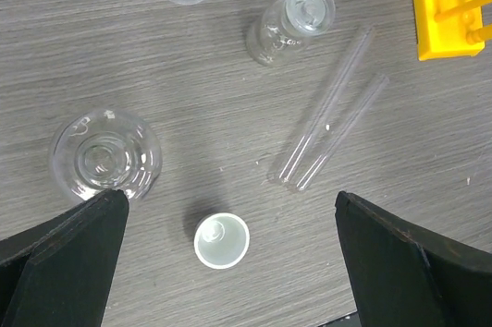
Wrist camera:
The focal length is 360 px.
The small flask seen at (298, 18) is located 16.4 cm from the end effector's fingertips.
